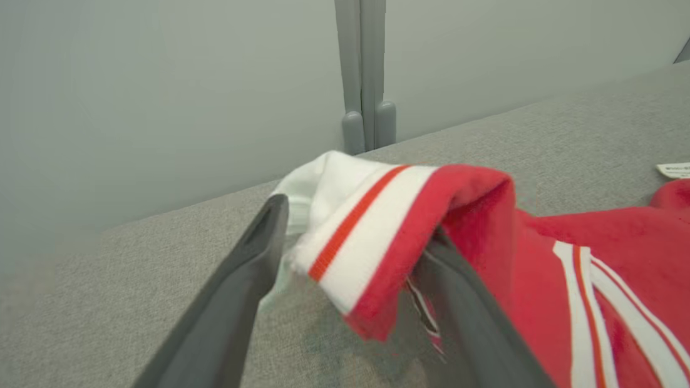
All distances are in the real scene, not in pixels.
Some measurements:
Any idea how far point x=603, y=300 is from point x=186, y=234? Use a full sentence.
As the crow flies, point x=603, y=300 to point x=186, y=234 is 10.6 in.
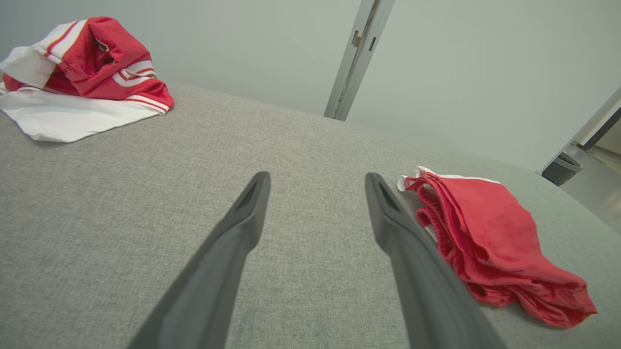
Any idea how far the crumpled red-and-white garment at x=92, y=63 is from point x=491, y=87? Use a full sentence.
As the crow flies, the crumpled red-and-white garment at x=92, y=63 to point x=491, y=87 is 38.5 in.
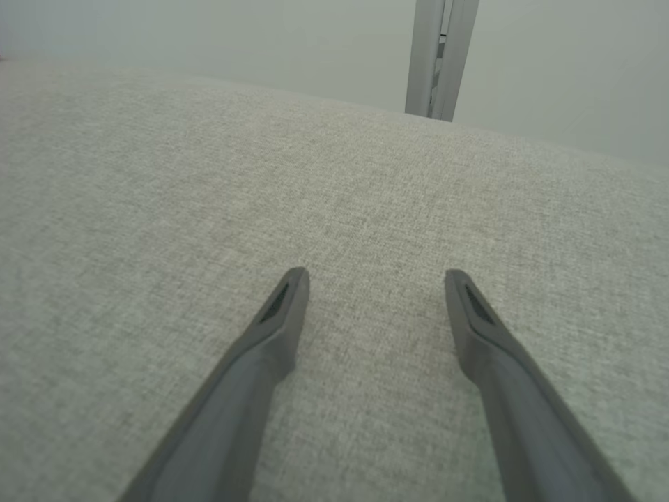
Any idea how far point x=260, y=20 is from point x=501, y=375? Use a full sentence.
As the crow flies, point x=260, y=20 to point x=501, y=375 is 24.1 in.
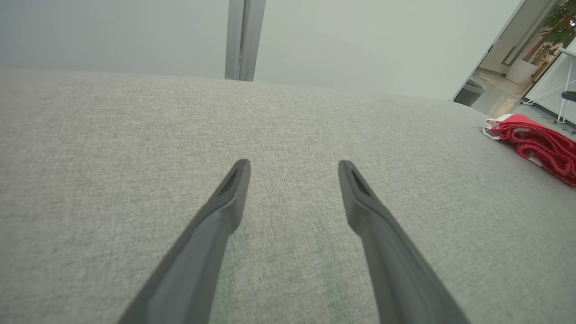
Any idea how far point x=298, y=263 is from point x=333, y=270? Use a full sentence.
As the crow flies, point x=298, y=263 to point x=333, y=270 is 0.8 in.
